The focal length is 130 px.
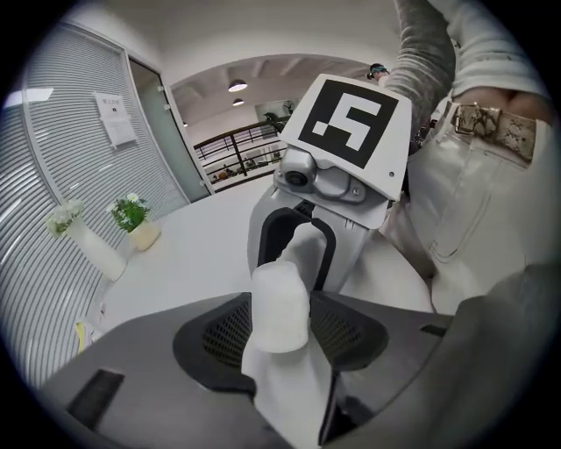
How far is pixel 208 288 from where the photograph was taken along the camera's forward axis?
0.646 ft

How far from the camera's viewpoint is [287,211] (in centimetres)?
13.2

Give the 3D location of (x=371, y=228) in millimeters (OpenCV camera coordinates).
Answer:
(80, 3, 104)

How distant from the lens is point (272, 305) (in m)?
0.089

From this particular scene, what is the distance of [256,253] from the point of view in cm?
13.8

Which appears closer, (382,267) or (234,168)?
(382,267)

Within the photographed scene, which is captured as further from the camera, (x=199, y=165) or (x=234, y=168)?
(x=234, y=168)

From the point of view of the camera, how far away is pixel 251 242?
0.463 ft

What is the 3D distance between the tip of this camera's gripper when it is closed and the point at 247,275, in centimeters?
11.5

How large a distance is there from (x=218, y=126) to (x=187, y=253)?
4.916 m

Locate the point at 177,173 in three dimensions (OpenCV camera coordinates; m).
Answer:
(-1.673, -0.841, 1.726)

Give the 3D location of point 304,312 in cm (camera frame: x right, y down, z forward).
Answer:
(1.7, 6.5, 8.6)

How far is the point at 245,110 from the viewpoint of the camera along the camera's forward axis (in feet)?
11.688

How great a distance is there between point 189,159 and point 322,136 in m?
2.568

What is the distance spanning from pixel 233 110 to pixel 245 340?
5300 millimetres

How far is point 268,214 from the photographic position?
13.6 cm

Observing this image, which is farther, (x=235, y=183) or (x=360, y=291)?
(x=235, y=183)

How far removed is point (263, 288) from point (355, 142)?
132mm

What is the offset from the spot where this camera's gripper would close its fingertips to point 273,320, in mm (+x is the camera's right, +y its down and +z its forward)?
(-13, 16, -26)

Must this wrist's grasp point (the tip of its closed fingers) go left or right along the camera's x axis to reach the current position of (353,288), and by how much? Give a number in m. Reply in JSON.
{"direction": "right", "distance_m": 0.089}

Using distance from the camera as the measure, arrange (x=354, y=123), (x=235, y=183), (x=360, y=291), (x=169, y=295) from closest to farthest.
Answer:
(x=354, y=123)
(x=360, y=291)
(x=169, y=295)
(x=235, y=183)

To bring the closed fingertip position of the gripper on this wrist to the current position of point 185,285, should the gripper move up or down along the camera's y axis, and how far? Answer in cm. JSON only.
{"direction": "down", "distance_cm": 6.3}

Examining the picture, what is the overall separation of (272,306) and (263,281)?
22mm

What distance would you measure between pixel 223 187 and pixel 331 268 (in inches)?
117.06

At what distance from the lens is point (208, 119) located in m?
3.216

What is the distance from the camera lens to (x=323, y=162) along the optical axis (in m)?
0.098

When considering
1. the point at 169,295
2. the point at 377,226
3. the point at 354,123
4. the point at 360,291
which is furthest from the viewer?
the point at 169,295
